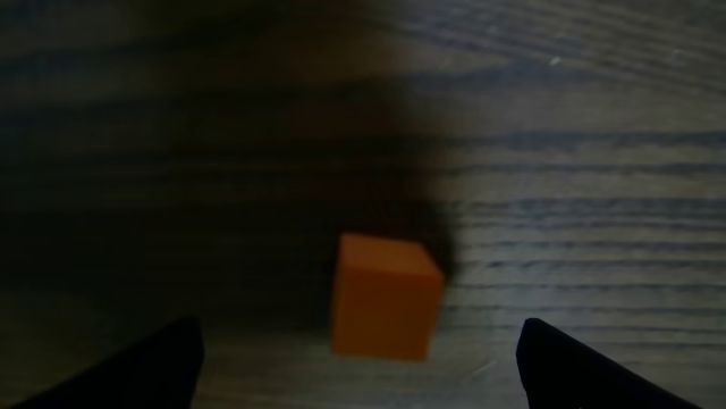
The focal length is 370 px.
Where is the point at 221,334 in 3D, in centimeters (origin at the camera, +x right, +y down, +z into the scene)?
(-4.4, 4.2, 12.0)

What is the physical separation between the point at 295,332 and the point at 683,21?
0.153 m

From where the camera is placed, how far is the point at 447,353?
0.127 m

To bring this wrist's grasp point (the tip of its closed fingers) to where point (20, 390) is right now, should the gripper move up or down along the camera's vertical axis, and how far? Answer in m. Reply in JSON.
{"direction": "down", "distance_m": 0.024}

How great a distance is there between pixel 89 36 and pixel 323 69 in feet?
0.210

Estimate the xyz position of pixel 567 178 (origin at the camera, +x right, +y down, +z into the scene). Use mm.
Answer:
(68, -8, 117)

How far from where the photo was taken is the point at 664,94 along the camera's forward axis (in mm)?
113

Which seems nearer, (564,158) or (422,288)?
(422,288)

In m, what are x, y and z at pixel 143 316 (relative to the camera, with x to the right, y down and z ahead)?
(-0.068, 0.035, 0.117)

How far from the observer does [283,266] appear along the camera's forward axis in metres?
0.116

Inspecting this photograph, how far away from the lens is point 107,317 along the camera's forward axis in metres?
0.116

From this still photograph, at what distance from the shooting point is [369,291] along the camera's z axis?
3.67 inches

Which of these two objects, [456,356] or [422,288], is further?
[456,356]

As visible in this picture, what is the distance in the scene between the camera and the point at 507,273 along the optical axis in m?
0.122

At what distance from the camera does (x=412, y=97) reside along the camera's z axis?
108 mm

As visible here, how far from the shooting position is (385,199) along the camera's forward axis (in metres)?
0.114

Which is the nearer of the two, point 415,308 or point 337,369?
point 415,308

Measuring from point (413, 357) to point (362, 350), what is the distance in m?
0.014

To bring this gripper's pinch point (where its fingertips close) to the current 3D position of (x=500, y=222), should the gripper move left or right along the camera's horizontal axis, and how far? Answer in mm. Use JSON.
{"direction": "right", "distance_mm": 46}

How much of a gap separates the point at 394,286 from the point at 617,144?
0.087m

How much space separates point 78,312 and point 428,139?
122 millimetres

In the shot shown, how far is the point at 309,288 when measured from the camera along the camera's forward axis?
119 millimetres

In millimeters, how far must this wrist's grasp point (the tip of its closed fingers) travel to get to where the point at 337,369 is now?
36

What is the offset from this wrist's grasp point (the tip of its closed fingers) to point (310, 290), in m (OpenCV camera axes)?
(-0.015, -0.008, 0.022)

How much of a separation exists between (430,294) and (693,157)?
101 millimetres
